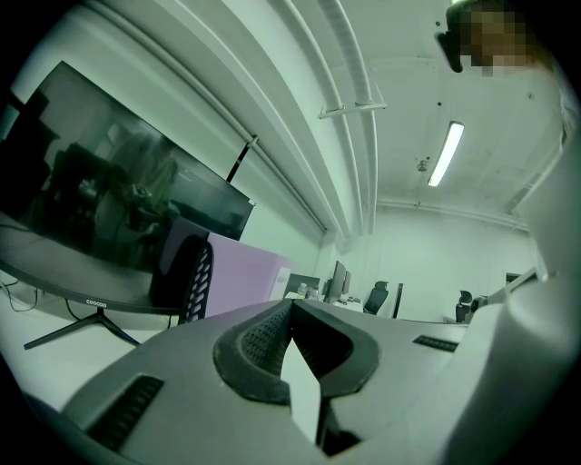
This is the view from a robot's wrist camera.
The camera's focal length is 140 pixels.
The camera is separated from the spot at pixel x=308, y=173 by 44.8 inches.
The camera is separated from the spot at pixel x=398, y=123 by 52.8 inches.
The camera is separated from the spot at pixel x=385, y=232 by 104.4 inches.
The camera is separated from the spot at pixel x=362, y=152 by 76.9 inches.
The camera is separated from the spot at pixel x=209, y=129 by 23.1 inches.
